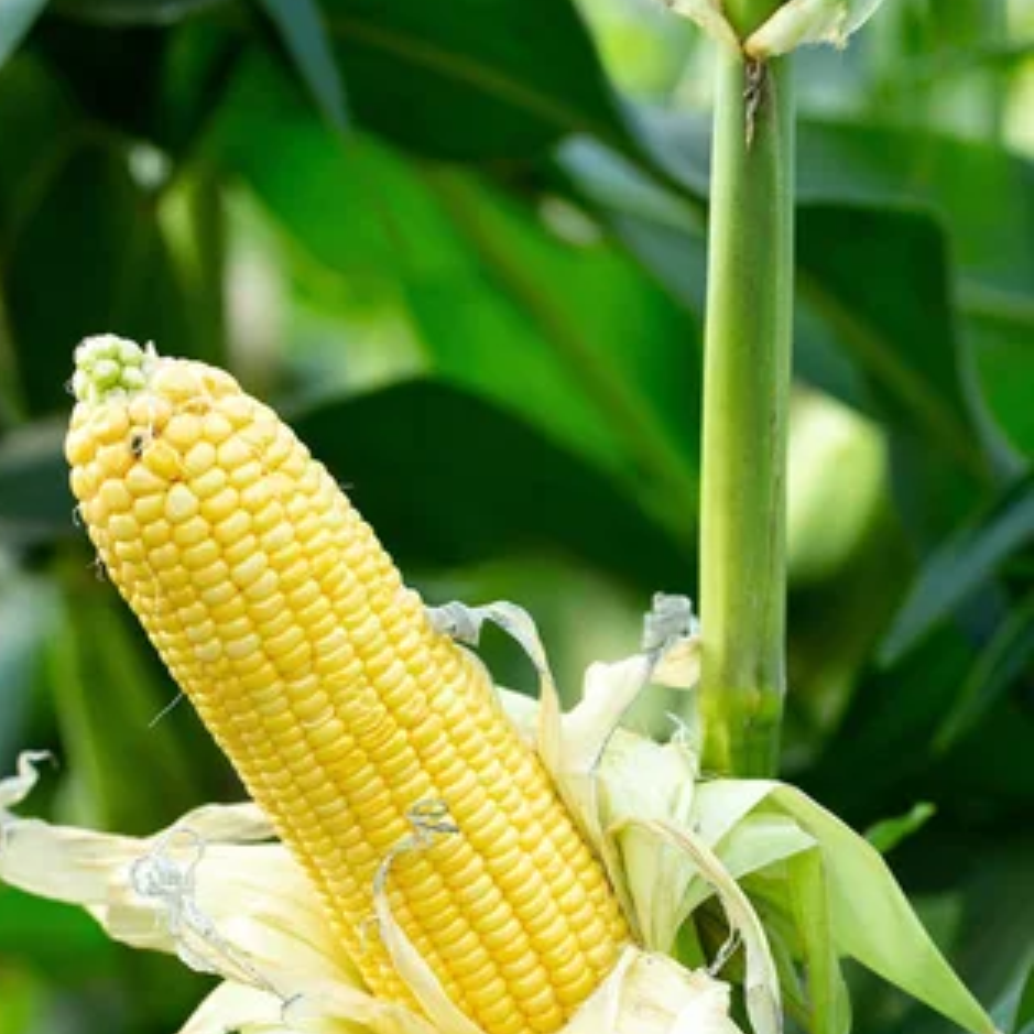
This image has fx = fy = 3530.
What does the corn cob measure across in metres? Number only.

0.047

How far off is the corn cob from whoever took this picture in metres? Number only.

0.703

